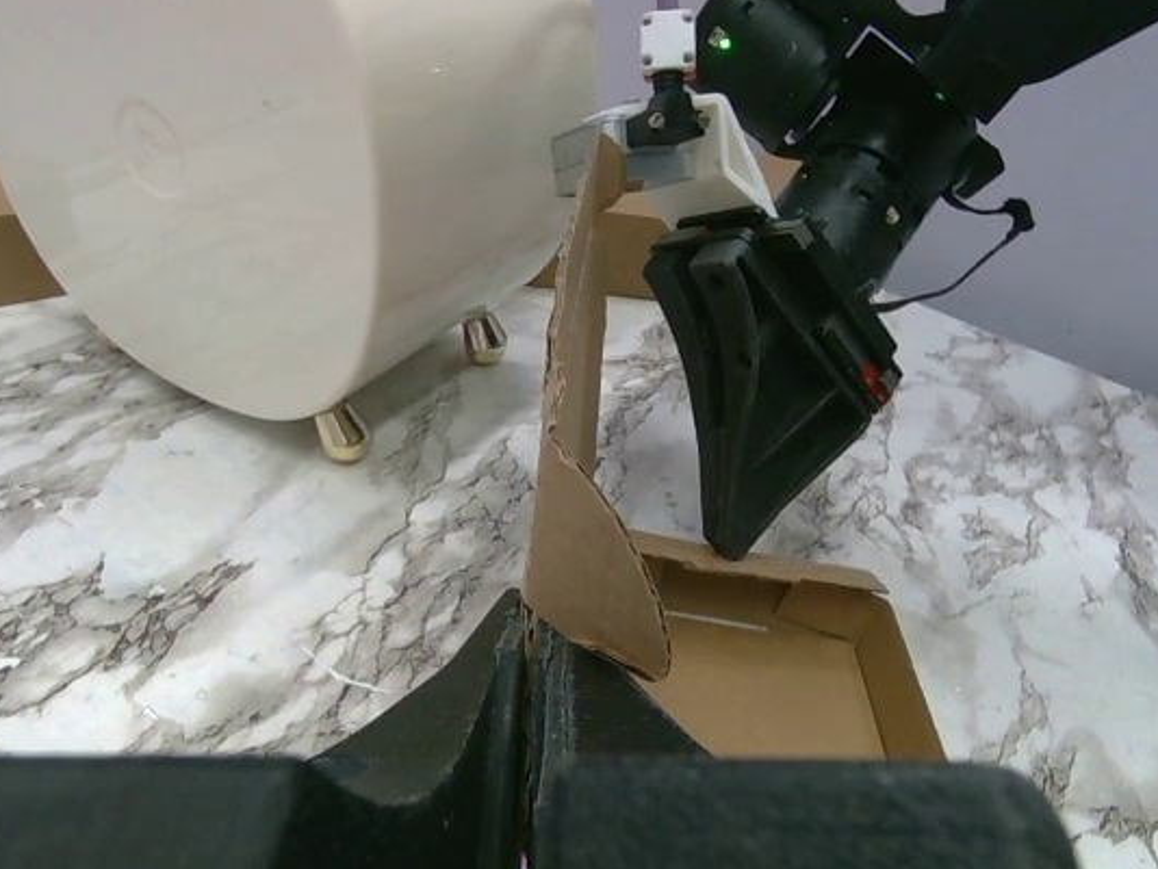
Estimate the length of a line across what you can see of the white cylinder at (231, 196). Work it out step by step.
Actual size ≈ 25.2 cm
Opposite edges: (11, 196), (554, 196)
Size in the image = 554 - 11 = 543 px
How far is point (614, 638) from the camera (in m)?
0.106
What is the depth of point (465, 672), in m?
0.103
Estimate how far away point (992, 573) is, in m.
0.436
